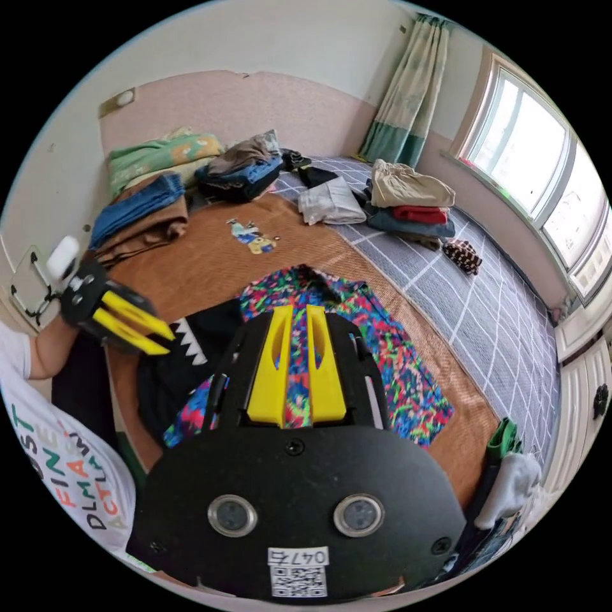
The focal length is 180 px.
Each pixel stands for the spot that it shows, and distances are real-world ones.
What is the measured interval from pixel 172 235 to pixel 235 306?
1.305 ft

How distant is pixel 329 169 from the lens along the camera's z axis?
3.658 ft

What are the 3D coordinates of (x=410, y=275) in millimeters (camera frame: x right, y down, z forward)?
(385, -136, 604)

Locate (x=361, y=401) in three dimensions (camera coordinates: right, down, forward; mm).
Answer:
(21, 35, 63)

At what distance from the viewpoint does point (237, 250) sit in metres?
0.514

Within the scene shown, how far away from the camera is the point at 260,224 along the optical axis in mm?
603

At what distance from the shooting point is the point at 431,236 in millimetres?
704

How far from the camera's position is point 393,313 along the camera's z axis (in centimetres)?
50.0

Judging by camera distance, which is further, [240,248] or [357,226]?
[357,226]

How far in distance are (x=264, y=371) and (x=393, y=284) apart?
1.915 feet

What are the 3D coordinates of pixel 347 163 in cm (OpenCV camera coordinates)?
(38.1, -140.8, 134.9)

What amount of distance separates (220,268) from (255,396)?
0.486m

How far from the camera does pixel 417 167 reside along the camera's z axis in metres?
1.431

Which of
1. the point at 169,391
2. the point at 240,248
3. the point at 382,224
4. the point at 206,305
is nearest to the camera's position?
the point at 169,391

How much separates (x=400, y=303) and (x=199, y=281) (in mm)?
594

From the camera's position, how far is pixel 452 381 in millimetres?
420

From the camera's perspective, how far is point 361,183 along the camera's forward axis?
3.458 feet

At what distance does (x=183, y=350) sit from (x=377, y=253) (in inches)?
26.47

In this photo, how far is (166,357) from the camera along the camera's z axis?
1.005 feet

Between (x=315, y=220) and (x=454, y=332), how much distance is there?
0.664 metres

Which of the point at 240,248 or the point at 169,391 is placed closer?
the point at 169,391

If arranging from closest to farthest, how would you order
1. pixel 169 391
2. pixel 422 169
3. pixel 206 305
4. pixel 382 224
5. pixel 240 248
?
pixel 169 391 → pixel 206 305 → pixel 240 248 → pixel 382 224 → pixel 422 169

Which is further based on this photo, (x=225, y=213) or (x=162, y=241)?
(x=225, y=213)
